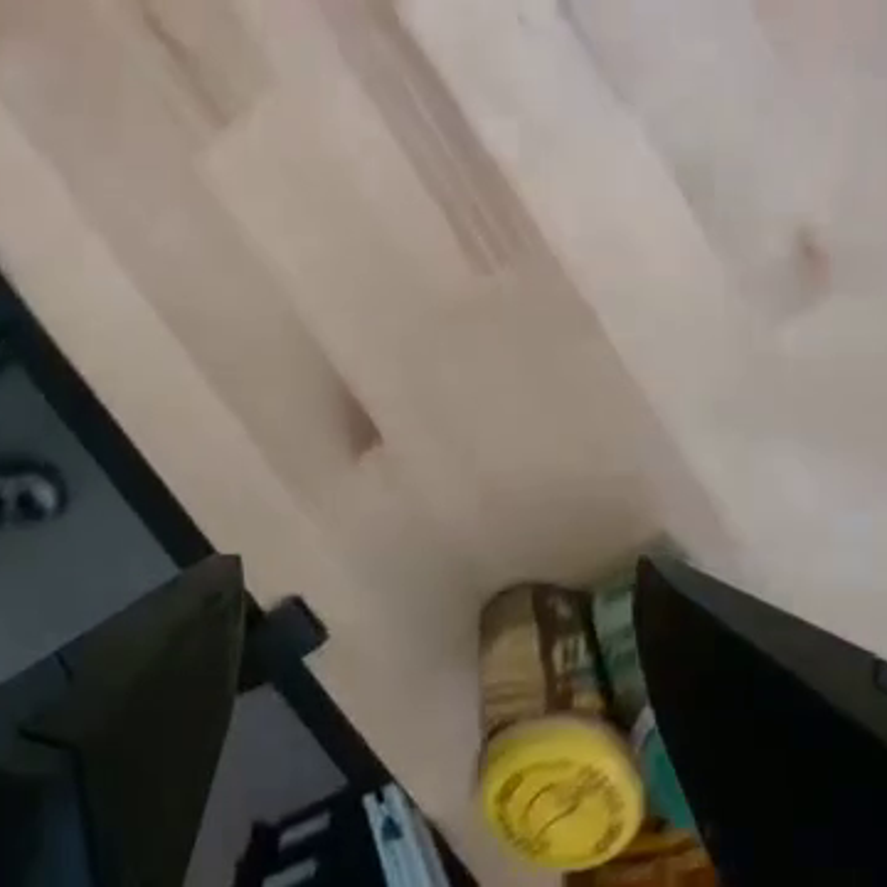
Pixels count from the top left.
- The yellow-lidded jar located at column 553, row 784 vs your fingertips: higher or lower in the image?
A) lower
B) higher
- A)
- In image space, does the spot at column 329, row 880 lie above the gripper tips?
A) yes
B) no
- B)
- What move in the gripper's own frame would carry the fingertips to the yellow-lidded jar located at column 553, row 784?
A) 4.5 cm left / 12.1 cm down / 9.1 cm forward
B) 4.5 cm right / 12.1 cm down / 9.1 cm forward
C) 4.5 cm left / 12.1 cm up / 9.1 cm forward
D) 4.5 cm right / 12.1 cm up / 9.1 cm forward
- B)
